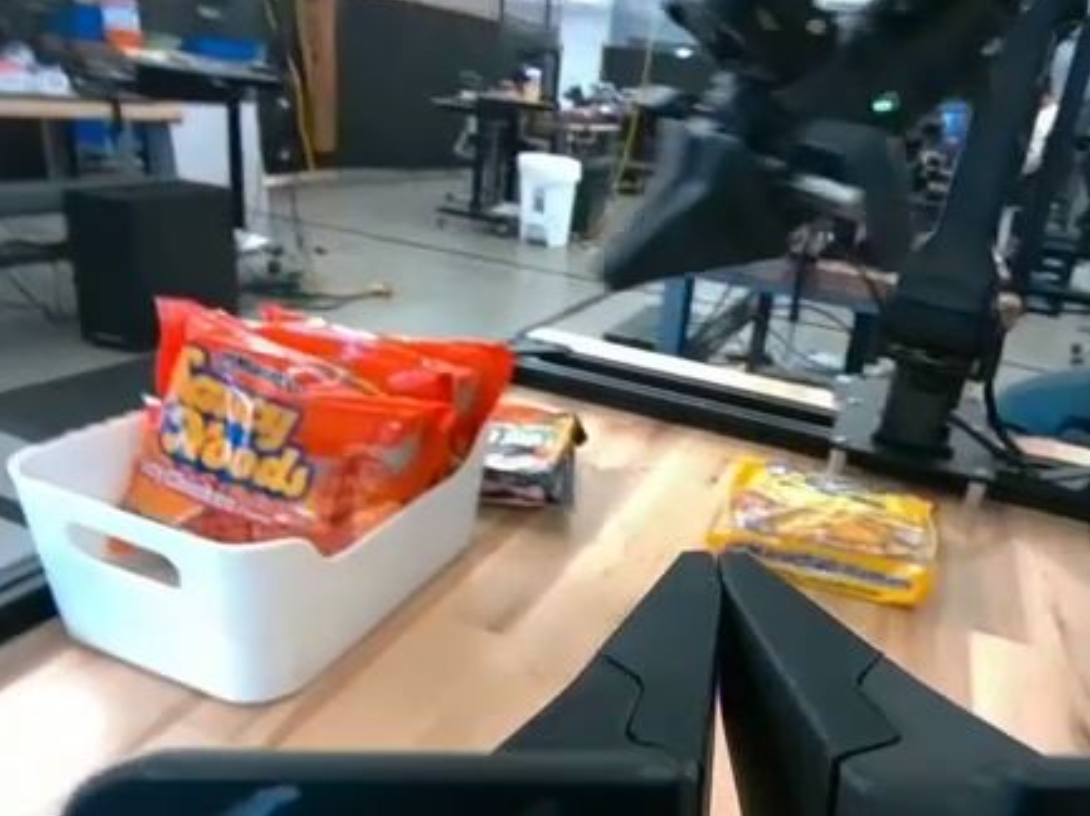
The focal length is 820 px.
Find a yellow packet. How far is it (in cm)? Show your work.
Position in the image: (837, 532)
Opposite edges: (725, 508), (935, 558)
Size in pixels = √((935 - 725)² + (558 - 508)²) = 216 px
Actual size ≈ 12.7 cm
Distance = focal length · actual size / size in pixels = 820 · 12.7 / 216 = 48.2 cm
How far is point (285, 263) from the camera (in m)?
4.460
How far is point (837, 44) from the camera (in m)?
0.333
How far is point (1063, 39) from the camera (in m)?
0.563
